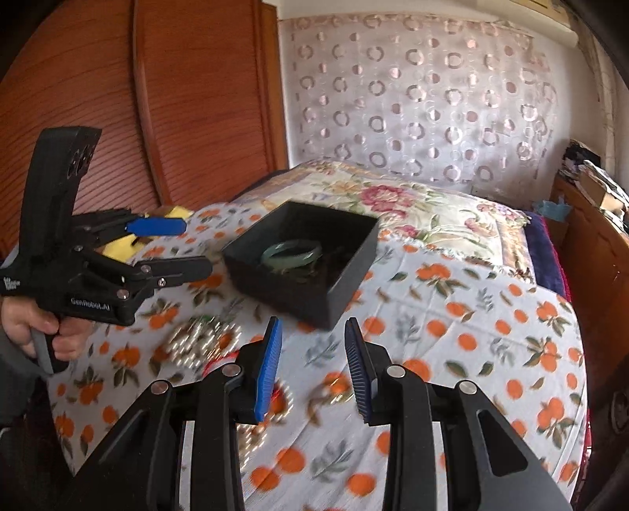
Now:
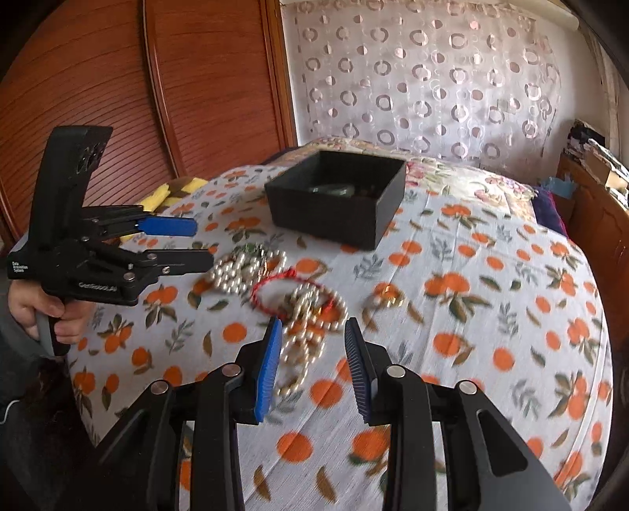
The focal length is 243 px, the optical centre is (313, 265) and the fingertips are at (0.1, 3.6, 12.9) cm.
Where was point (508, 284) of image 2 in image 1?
[478, 368]
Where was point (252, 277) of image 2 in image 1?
[206, 354]
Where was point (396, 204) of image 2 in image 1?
[364, 269]
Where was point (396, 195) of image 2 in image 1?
[365, 261]
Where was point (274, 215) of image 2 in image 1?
[232, 282]
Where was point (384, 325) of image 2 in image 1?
[328, 420]
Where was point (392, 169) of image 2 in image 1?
[362, 232]
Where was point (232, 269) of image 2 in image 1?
[188, 343]
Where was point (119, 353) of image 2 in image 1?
[93, 407]
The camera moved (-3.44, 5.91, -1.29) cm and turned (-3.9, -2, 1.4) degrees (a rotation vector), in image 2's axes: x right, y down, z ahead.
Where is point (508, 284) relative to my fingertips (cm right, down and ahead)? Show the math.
Match in image 1: (478, 368)
Lens distortion: too large to triangulate
Estimated depth ~ 17.8 cm
Right of the camera ~ 18.9 cm
Down from the camera ~ 1.9 cm
From the fingertips = (right, down, depth) - fingertips = (18.9, 1.9, 17.8) - (0.1, 3.6, 12.9) = (18.8, -1.7, 4.9) cm
Would the fingertips close on that exact spot? no
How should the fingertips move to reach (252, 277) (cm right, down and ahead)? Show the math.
Match in image 1: (206, 354)
Lens distortion: too large to triangulate
Estimated depth ~ 21.6 cm
Right of the camera = (x - centre x) * depth / focal length = (252 - 313) * 21.6 / 243 = -5.4 cm
Down from the camera = (y - centre y) * depth / focal length = (277 - 265) * 21.6 / 243 = 1.1 cm
From the fingertips = (right, down, depth) - fingertips = (-5.4, 1.1, 21.6) - (0.1, 3.6, 12.9) = (-5.5, -2.5, 8.7) cm
Would the fingertips close on that exact spot? no
